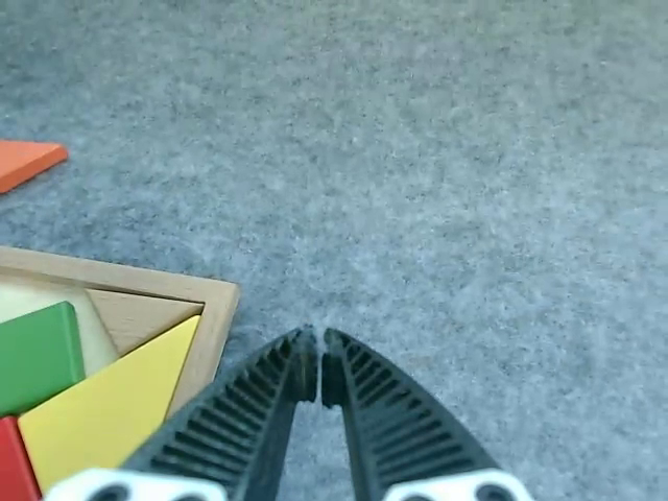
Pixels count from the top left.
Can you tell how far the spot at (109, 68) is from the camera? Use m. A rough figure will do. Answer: It's roughly 0.26 m from the lens.
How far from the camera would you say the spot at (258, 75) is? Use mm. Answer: Depth: 258 mm.
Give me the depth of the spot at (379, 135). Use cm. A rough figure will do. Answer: Roughly 24 cm from the viewpoint.
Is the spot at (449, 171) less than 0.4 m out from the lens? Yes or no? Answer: yes
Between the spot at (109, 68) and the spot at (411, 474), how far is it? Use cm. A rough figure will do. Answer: Roughly 27 cm.
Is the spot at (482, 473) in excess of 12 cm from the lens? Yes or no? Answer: no
